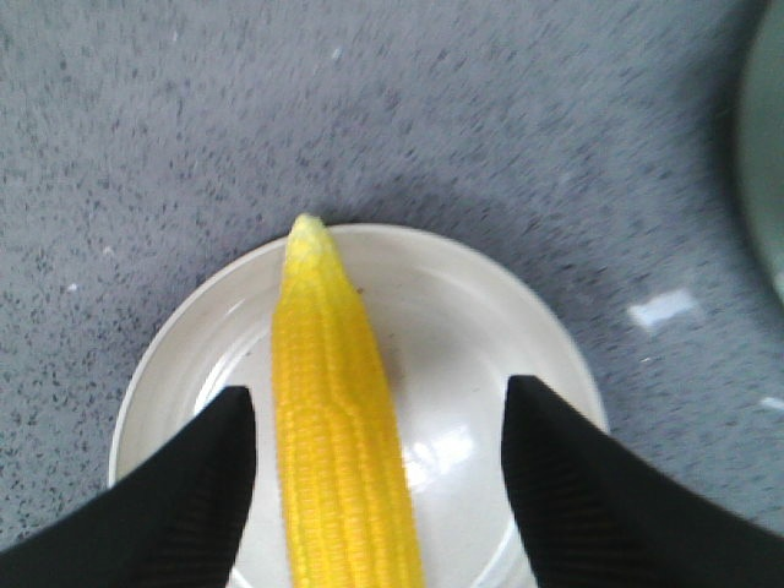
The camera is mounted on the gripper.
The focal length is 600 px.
Find the corn in the camera frame (x right, y down, z forward) and report its coordinates in inches.
(-0.4, 3.1, 8.2)
